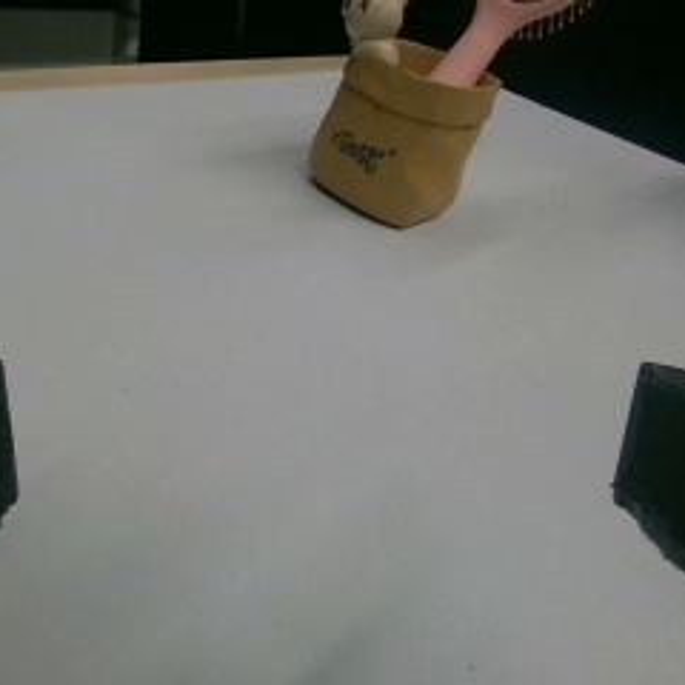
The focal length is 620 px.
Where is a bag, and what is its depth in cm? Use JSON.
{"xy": [401, 146], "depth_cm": 30.7}
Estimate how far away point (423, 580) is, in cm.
16.8
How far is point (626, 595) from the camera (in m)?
0.179
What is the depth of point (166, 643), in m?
0.142
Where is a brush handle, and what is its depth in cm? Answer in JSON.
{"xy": [489, 32], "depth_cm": 31.9}
